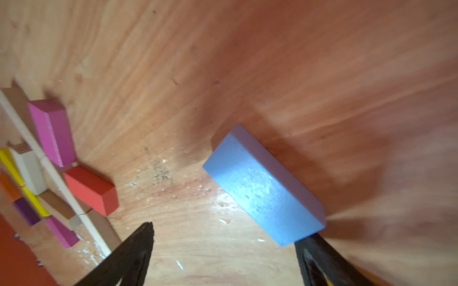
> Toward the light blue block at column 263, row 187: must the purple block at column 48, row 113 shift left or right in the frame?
right
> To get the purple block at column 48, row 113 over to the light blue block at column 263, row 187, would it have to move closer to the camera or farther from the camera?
closer
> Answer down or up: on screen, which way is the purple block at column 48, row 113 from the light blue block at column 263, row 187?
up
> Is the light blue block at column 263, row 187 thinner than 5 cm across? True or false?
true
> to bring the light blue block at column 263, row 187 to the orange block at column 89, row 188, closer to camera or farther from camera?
farther
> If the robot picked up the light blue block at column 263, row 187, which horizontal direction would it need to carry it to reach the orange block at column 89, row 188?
left
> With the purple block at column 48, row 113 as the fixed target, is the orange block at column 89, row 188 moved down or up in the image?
up
